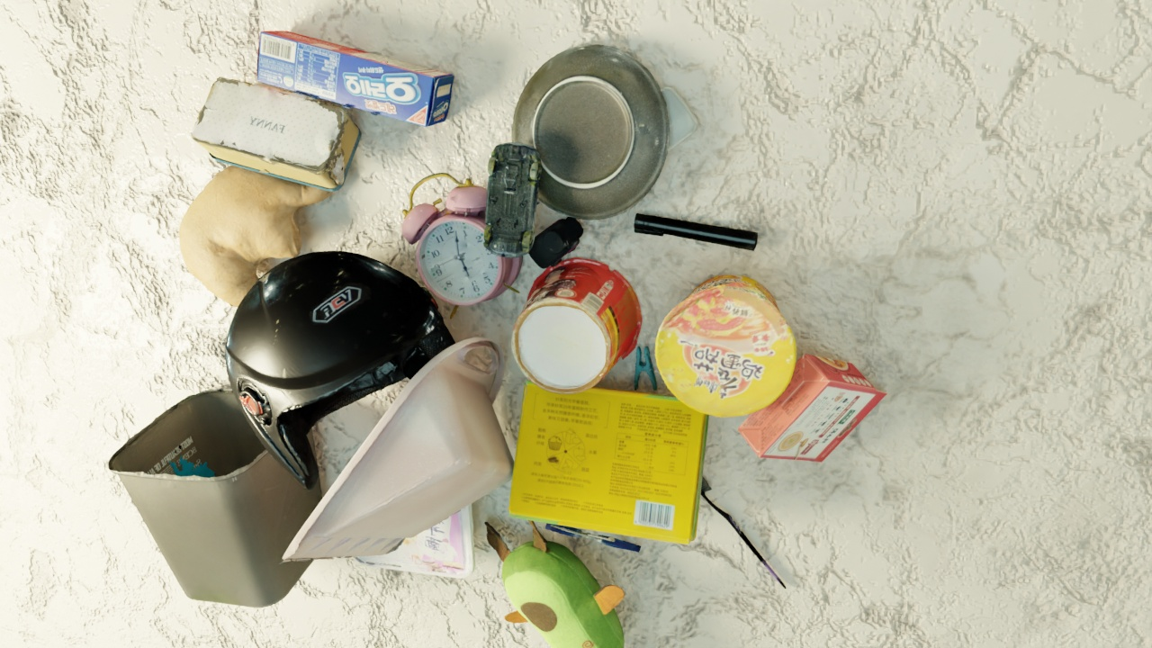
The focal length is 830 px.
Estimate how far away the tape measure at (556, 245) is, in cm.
90.4
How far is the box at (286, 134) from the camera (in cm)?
92.3
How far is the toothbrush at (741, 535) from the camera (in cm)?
99.2
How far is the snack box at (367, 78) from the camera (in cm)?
89.5
